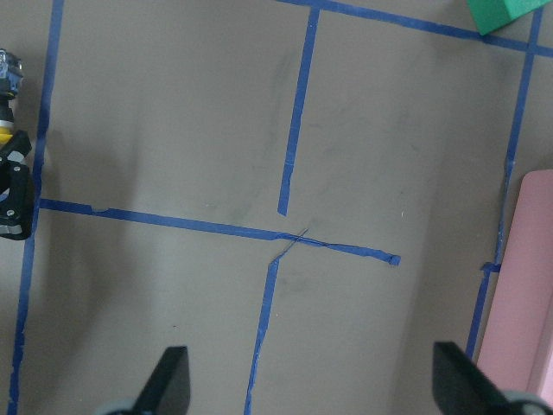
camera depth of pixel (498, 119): 434 millimeters.
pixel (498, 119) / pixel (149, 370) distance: 461 millimeters.
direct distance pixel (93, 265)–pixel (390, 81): 359 millimeters.
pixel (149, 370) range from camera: 426 millimeters.
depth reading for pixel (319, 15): 405 millimeters.
